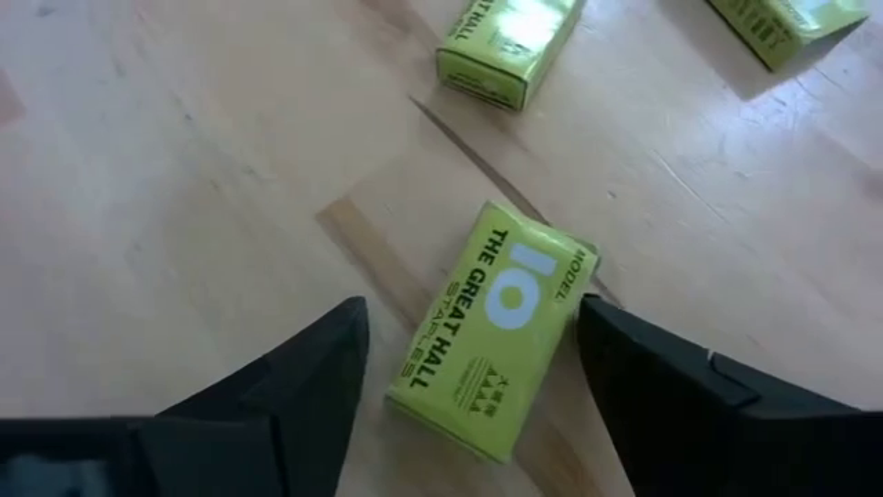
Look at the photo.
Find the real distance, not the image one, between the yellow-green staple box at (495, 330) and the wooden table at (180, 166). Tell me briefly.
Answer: Close to 8.9 cm.
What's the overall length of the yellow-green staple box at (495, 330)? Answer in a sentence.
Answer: It's 4.6 cm long.
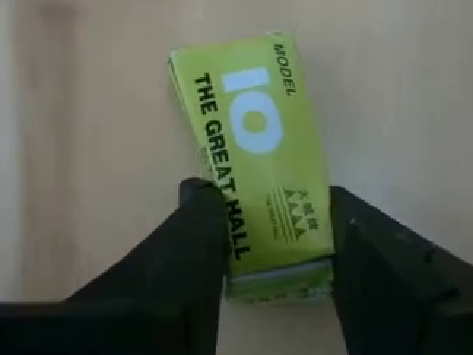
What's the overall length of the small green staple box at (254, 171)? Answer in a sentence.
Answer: It's 5.9 cm long.
